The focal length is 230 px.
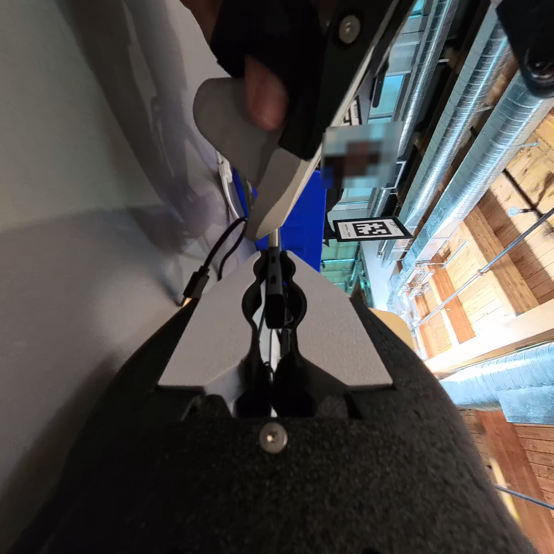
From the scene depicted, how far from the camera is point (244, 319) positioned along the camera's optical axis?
0.084 m

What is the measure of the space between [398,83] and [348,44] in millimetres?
5979

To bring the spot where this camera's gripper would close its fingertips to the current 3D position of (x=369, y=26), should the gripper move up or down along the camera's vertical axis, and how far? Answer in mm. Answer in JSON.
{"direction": "up", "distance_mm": 55}

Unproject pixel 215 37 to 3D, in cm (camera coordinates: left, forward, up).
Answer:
(2.1, 8.0, 8.3)

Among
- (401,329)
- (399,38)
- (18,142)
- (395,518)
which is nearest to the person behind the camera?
(395,518)

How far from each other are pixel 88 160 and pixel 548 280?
3978mm

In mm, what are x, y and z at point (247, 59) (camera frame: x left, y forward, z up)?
(11, 83, 78)

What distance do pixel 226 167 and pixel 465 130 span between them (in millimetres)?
4122

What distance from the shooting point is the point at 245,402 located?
0.657 feet

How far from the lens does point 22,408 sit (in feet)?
0.194

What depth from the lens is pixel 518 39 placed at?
0.099 metres

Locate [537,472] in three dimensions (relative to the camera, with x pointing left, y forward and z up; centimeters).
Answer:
(-316.9, 282.9, -237.6)

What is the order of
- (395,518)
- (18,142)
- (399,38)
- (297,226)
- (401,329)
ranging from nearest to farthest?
(395,518), (18,142), (297,226), (401,329), (399,38)

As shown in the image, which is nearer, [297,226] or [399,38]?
[297,226]

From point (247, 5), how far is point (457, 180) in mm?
4038

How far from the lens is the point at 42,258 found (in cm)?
6.5

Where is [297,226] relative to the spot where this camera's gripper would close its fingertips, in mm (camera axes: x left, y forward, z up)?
(-29, 159, 53)

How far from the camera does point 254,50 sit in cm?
8.0

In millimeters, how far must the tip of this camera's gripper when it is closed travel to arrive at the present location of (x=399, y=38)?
5376

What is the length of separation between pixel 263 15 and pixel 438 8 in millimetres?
5122

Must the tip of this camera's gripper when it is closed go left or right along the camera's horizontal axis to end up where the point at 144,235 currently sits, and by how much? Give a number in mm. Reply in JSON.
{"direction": "left", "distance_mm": 61}

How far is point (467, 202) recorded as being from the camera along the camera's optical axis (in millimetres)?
3078

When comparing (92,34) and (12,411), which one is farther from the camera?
(92,34)

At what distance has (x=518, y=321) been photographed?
7.713ft

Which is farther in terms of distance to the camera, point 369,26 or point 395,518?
point 369,26

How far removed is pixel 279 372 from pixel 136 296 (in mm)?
71

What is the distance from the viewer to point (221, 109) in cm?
9.8
